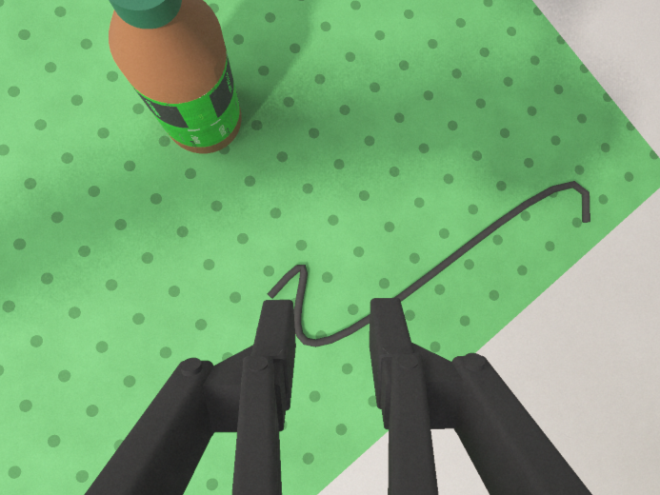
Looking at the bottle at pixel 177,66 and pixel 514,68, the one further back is pixel 514,68.
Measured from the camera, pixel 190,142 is 300 millimeters away.
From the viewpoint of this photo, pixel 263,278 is 320 millimeters away.
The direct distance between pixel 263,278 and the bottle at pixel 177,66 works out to 156 millimeters.
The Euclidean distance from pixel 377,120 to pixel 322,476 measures 266 millimeters.
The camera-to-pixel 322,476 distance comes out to 312 millimeters.
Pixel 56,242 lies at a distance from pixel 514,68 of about 372 millimeters.
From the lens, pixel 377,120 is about 341 millimeters away.
